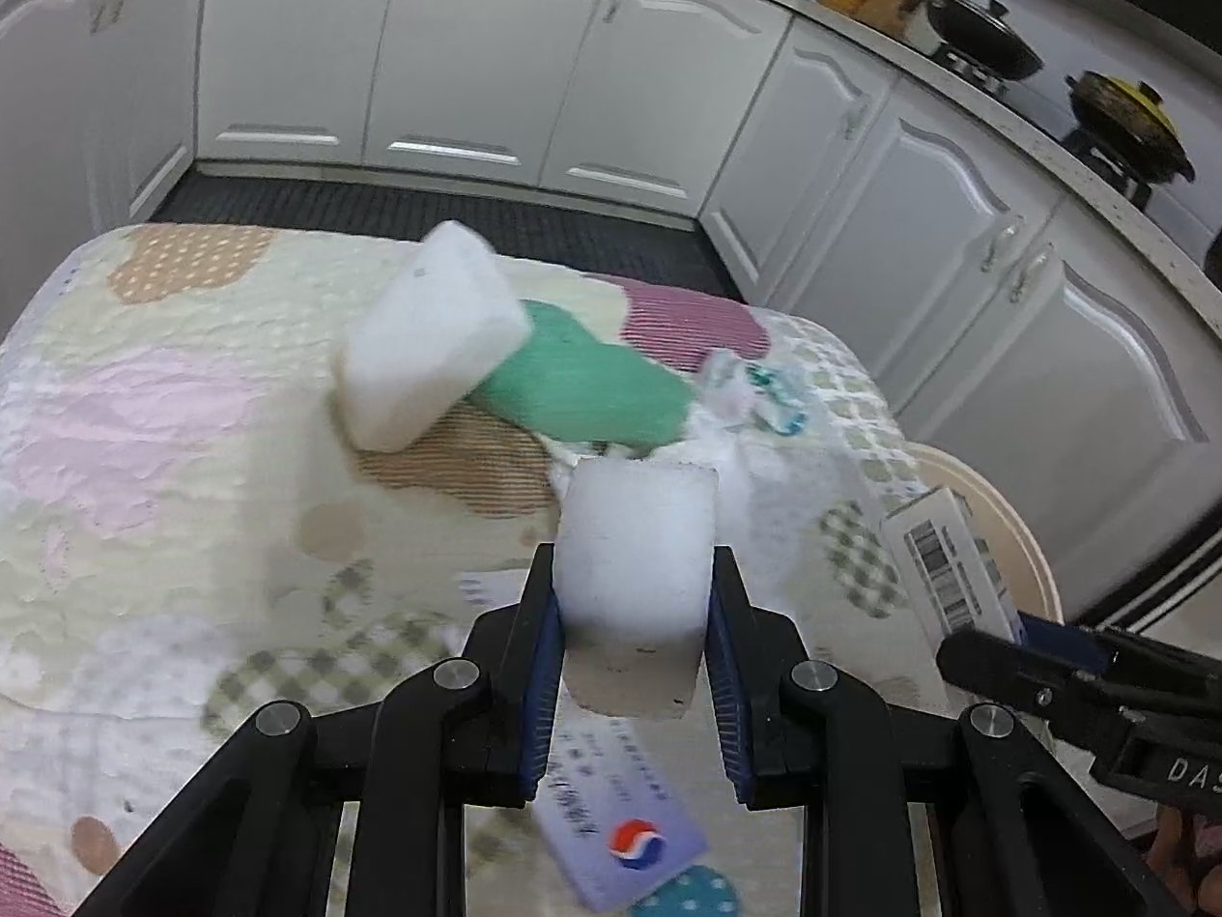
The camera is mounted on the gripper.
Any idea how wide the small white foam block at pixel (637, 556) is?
2.7 centimeters.
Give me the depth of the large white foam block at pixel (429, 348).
22.2 centimeters.
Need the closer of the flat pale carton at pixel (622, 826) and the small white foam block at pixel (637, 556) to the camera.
The small white foam block.
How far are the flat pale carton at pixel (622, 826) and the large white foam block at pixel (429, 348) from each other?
18.6 centimeters.
